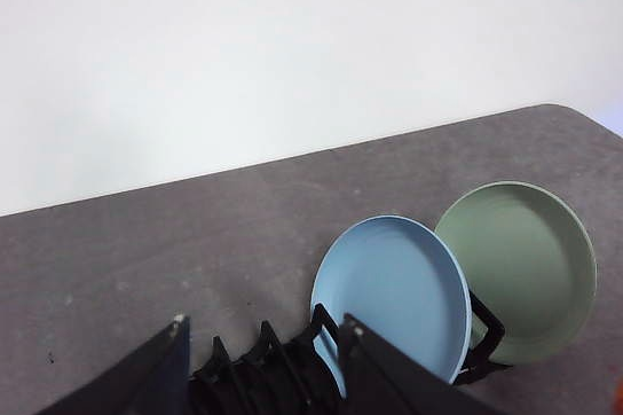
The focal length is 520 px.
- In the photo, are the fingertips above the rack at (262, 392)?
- yes
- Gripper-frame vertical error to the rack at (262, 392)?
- down by 27.9 centimeters
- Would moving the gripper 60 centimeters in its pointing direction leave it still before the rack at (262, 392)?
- no
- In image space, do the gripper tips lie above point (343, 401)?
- yes
